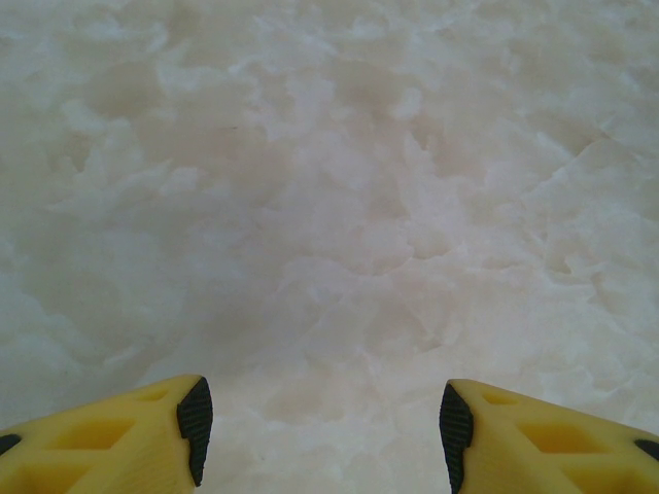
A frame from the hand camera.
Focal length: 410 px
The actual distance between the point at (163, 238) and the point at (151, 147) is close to 4.9 centimeters.
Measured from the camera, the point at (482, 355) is 19.4 centimeters away.
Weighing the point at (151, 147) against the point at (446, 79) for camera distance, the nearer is the point at (151, 147).
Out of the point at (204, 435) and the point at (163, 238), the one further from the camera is the point at (163, 238).
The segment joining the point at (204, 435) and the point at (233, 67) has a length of 19.8 centimeters.
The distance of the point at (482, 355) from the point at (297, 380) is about 9.0 centimeters.
